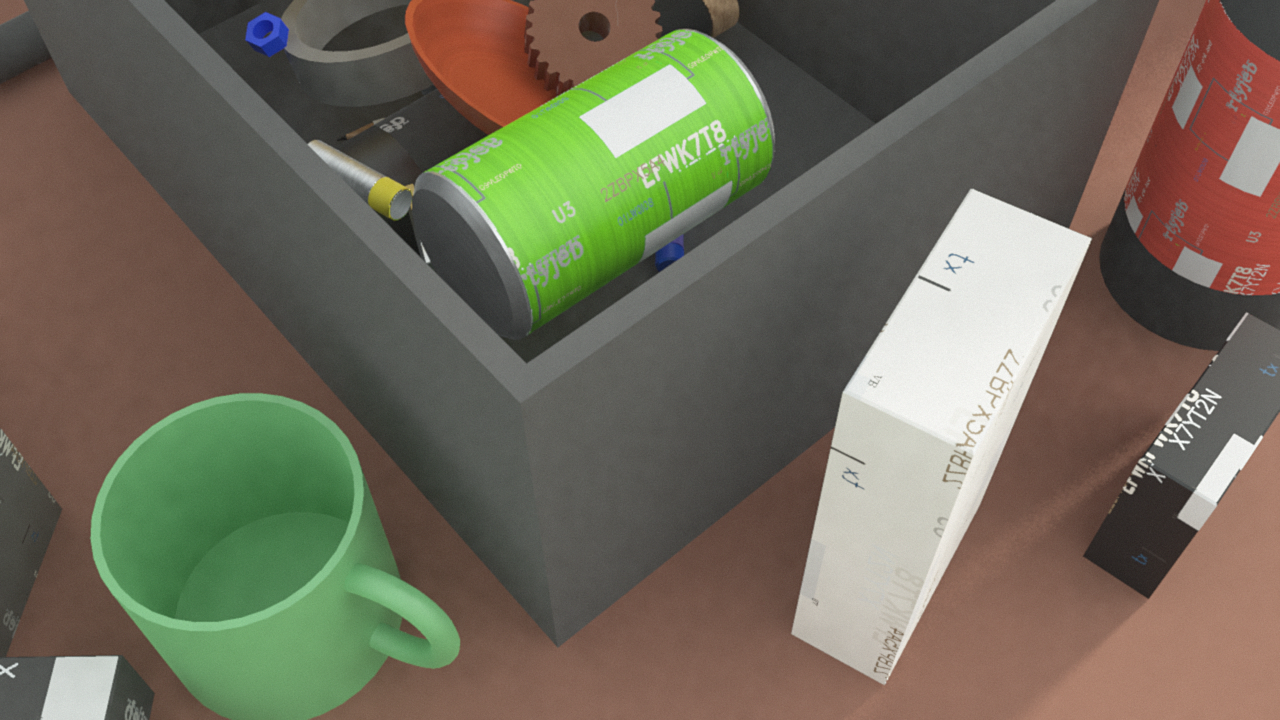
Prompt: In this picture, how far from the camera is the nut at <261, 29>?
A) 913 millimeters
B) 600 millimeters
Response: B) 600 millimeters

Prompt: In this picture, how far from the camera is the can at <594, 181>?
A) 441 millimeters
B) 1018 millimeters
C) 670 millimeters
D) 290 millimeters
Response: A) 441 millimeters

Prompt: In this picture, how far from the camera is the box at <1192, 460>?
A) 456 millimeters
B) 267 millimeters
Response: A) 456 millimeters

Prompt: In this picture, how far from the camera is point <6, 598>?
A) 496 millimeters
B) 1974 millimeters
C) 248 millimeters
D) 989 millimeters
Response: A) 496 millimeters

